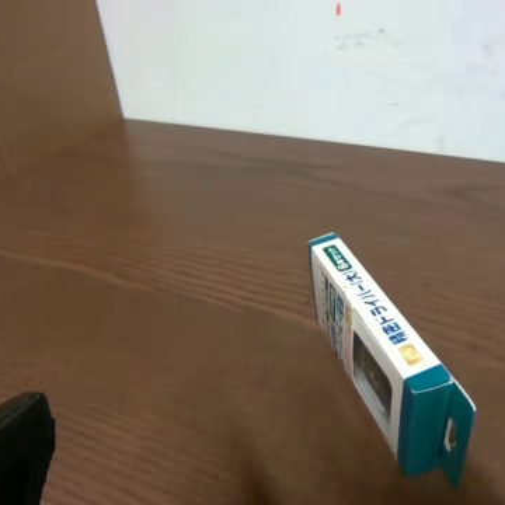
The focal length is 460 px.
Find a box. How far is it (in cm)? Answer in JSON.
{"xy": [415, 399], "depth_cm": 20.6}
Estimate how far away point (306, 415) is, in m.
0.28
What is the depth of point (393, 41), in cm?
54.1
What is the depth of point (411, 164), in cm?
57.8
